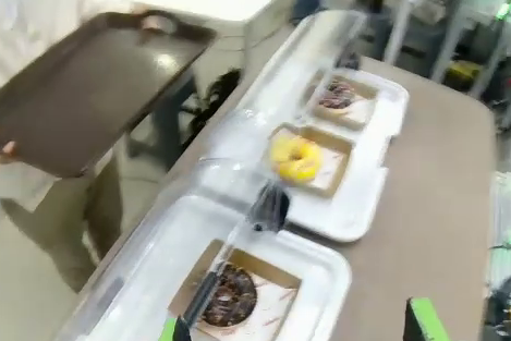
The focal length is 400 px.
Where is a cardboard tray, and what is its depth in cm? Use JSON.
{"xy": [258, 267], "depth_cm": 56.0}
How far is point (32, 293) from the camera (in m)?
1.377
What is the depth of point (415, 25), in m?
2.202
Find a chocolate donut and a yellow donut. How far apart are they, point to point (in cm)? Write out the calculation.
Chocolate donut: at (234, 299), depth ≈ 52.0 cm
Yellow donut: at (300, 166), depth ≈ 66.5 cm
Offset in the image plane ≈ 21.6 cm
Depth offset = 66.5 - 52.0 = 14.5 cm
Distance = √(offset in the image plane² + depth offset²) = √(21.6² + 14.5²) = 26.0 cm
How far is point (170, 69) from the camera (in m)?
0.610
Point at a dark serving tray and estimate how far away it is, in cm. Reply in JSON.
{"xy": [64, 109], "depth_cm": 54.3}
